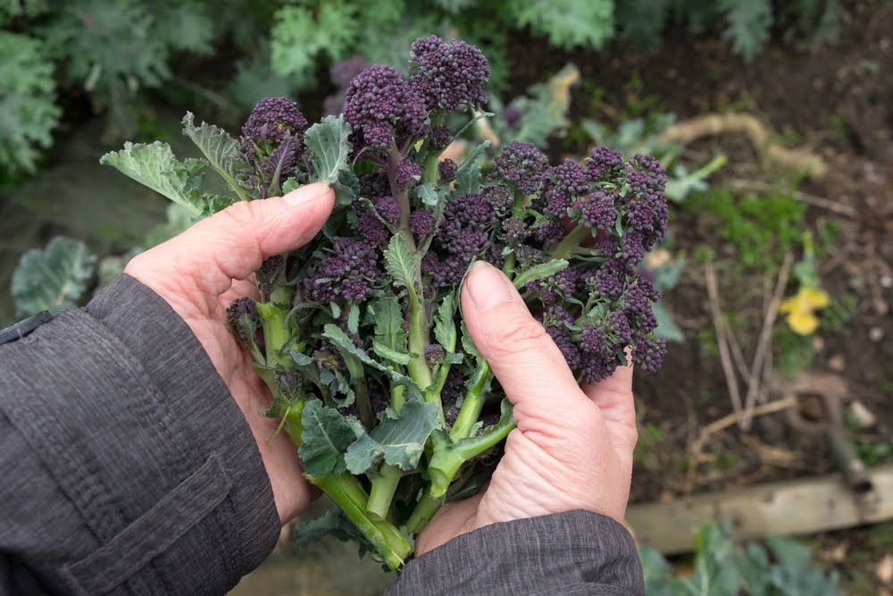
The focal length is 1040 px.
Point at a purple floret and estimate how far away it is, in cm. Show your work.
Pixel: (383, 107)
Opposite edges: (352, 80), (418, 136)
Size in pixels = √((418 − 352)² + (136 − 80)²) = 87 px
Actual size ≈ 4.1 cm
Depth = focal length × actual size / size in pixels = 1040 × 4.1 / 87 = 49.0 cm
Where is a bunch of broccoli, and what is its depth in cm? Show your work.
Pixel: (407, 273)
Opposite edges: (340, 506), (488, 68)
Size in pixels = √((488 − 340)² + (506 − 68)²) = 462 px
Actual size ≈ 23.2 cm
Depth = focal length × actual size / size in pixels = 1040 × 23.2 / 462 = 52.2 cm
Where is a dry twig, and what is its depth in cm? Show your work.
Pixel: (764, 339)
Opposite edges: (743, 429), (788, 252)
Size in pixels = √((788 − 743)² + (429 − 252)²) = 183 px
Actual size ≈ 17.1 cm
Depth = focal length × actual size / size in pixels = 1040 × 17.1 / 183 = 97.2 cm
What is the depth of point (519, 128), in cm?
85.8
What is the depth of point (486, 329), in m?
0.51
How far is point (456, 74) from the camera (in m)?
0.51
